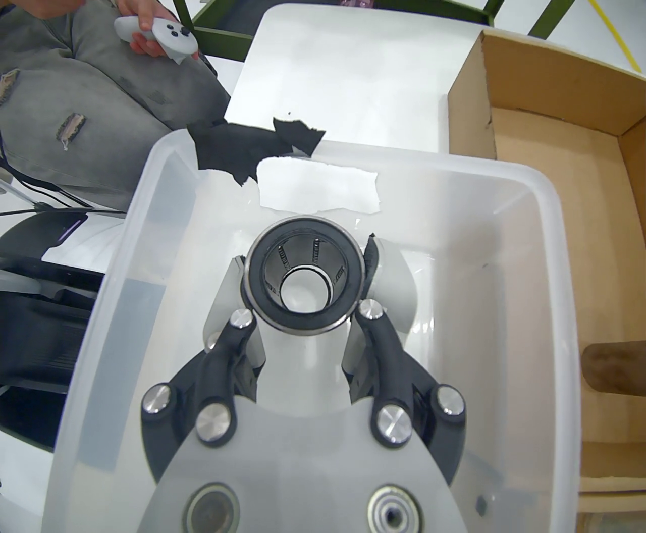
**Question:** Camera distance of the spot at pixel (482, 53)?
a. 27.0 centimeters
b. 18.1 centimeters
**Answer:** b

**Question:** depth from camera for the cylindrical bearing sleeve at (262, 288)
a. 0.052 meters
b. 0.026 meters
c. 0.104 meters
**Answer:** c

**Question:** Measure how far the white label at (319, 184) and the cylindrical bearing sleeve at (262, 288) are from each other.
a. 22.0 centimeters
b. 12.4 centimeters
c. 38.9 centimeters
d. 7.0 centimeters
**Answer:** d

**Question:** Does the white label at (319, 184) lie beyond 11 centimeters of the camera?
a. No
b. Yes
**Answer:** b

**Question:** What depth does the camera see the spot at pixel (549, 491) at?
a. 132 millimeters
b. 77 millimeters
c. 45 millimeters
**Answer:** b

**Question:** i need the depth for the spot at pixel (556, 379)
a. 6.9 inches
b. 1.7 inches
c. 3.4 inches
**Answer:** c

